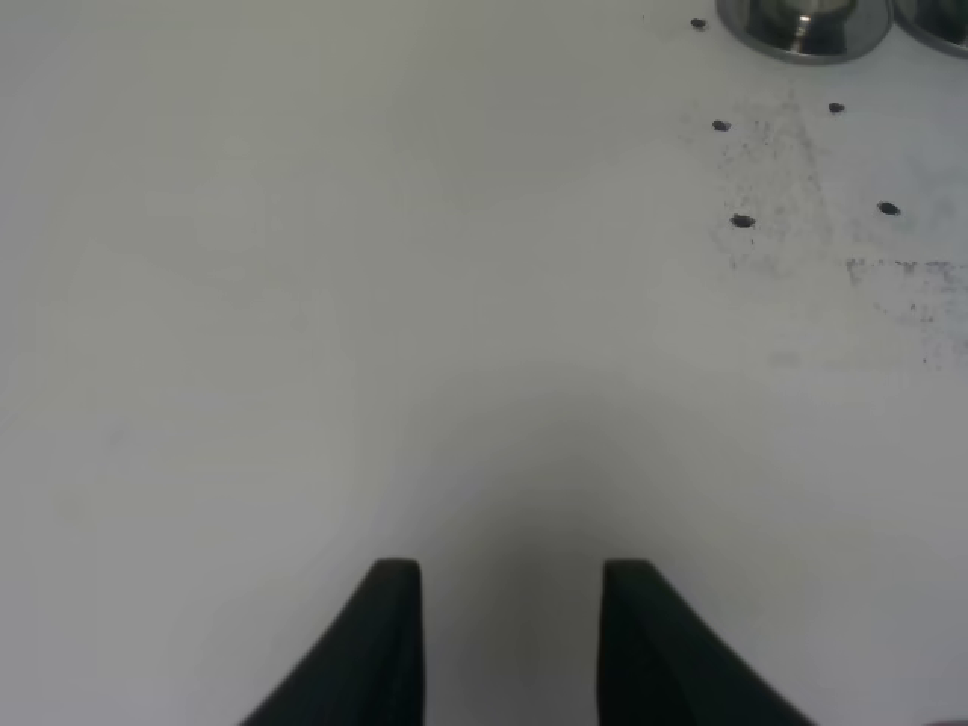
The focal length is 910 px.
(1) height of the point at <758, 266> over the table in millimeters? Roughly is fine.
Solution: 0 mm
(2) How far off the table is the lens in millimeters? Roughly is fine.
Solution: 301 mm
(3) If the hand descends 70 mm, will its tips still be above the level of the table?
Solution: Yes
